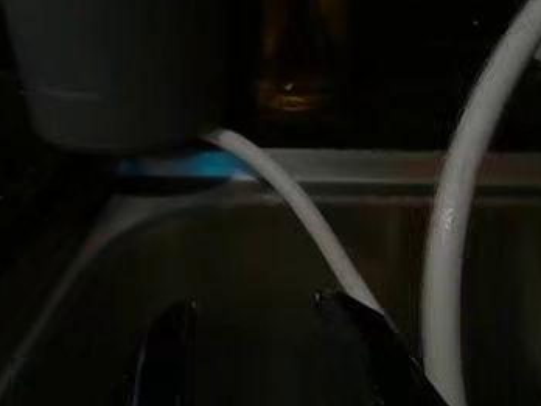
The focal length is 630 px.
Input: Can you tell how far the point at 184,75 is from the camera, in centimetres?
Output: ~29.9 centimetres
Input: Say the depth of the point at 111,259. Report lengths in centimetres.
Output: ~29.1 centimetres
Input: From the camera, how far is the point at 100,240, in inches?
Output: ~11.5 inches
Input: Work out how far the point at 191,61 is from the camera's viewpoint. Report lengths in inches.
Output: ~11.8 inches
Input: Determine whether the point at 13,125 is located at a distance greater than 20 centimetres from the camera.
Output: yes
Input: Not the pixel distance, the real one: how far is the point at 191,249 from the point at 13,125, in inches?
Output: ~4.9 inches
